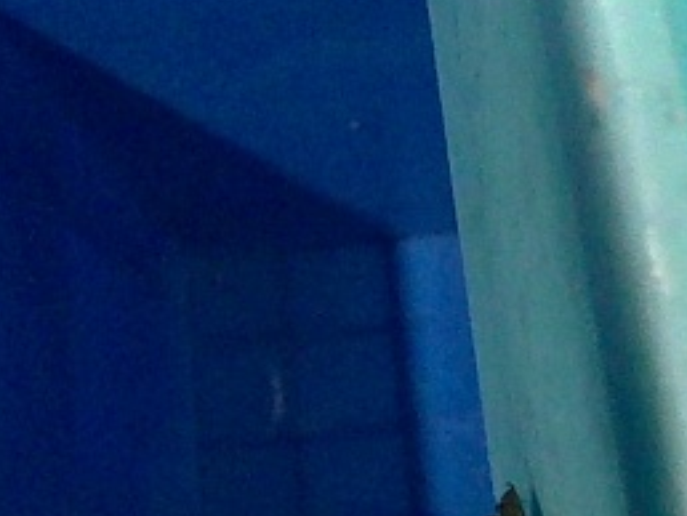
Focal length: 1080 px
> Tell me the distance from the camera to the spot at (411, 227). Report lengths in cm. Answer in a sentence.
The spot at (411, 227) lies at roughly 33.3 cm from the camera.
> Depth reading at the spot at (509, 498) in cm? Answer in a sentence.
The range from the camera to the spot at (509, 498) is 9.6 cm.
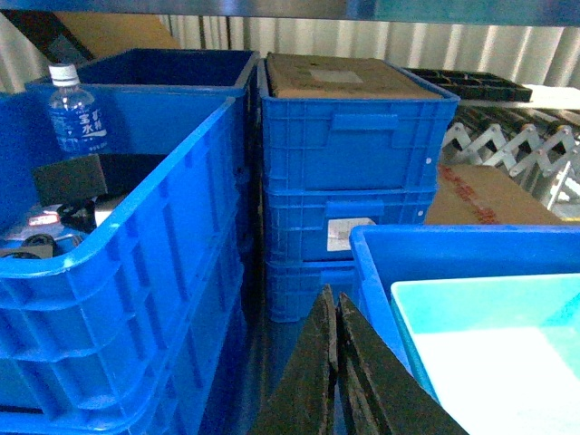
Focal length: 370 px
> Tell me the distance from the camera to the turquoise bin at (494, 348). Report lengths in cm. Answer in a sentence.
The turquoise bin at (494, 348) lies at roughly 53.0 cm from the camera.
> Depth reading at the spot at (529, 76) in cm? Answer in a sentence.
The range from the camera to the spot at (529, 76) is 160.0 cm.
